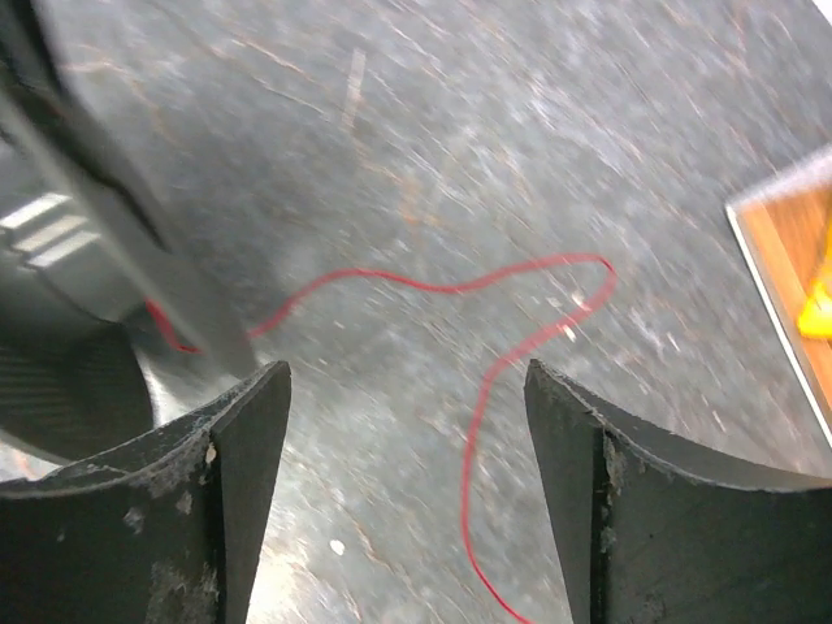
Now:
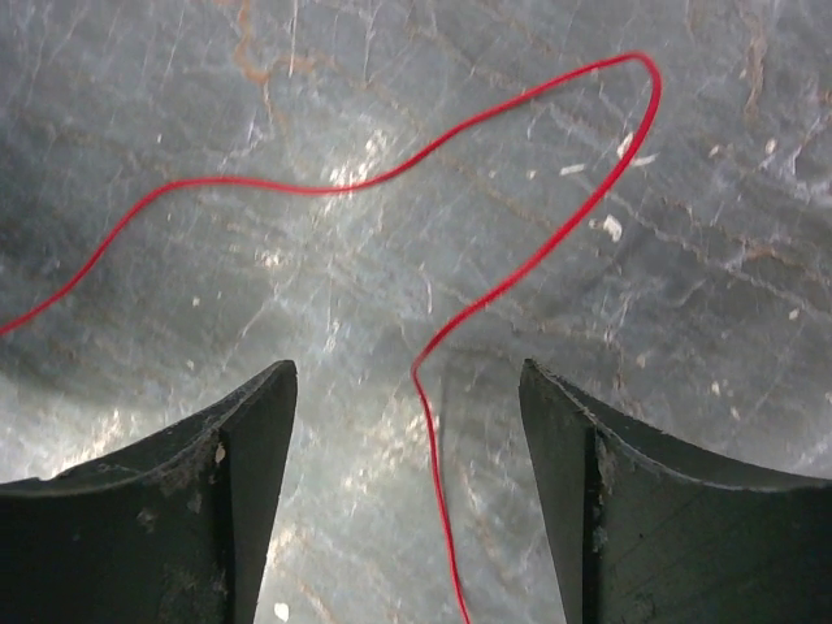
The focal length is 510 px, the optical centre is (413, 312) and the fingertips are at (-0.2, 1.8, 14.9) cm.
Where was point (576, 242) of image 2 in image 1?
[554, 338]
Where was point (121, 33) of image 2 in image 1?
[339, 179]
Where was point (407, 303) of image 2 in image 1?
[466, 350]
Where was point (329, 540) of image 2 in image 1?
[387, 493]
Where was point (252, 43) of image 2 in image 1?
[412, 206]
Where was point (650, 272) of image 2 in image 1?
[585, 358]
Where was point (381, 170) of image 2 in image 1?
[463, 281]
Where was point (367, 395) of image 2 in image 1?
[432, 398]
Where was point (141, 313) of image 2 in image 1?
[298, 325]
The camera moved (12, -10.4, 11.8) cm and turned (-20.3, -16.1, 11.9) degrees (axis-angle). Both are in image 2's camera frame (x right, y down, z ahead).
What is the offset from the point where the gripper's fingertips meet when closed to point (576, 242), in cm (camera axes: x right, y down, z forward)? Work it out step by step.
In image 1: (554, 338)
Lens distortion: small
Without the rotation = (554, 338) rotated by (20.3, 16.1, -11.9) degrees = (724, 89)
Parallax in y = 89 − 242 = -153 px
Pixels from centre = 89 − 312 = -223 px
Depth = (focal length × move down − pixels from centre × move ahead) / parallax = (510 × (-10.4) − (-223) × 11.8) / (-153) = (-5304 − (-2631.4)) / (-153) = -2672.6 / (-153) = 17.5 cm
Right of the camera = (x − centre x) × depth / focal length = (576 − 413) × 17.5 / 510 = 5.6 cm
Down from the camera = (y − centre y) × depth / focal length = (242 − 312) × 17.5 / 510 = -2.4 cm
Offset = (right, down, depth) − fingertips = (5.6, -2.4, 17.5) − (-0.2, 1.8, 14.9) = (5.8, -4.2, 2.6) cm
Is that point where the fingertips would close? no
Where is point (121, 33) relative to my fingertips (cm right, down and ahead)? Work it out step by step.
In image 1: (339, 179)
Lens distortion: small
Without the rotation = (339, 179) rotated by (20.3, 16.1, -11.9) degrees = (432, -34)
Parallax in x = 432 − 121 = 311 px
Pixels from centre = 432 − 413 = 19 px
Depth = (focal length × move right − pixels from centre × move ahead) / parallax = (510 × 12 − 19 × 11.8) / 311 = (6120 − 224.2) / 311 = 5895.8 / 311 = 19.0 cm
Right of the camera ≈ -11.1 cm
Down from the camera ≈ -10.6 cm
Offset = (right, down, depth) − fingertips = (-11.1, -10.6, 19.0) − (-0.2, 1.8, 14.9) = (-10.9, -12.4, 4.1) cm
Is that point where the fingertips would close? no
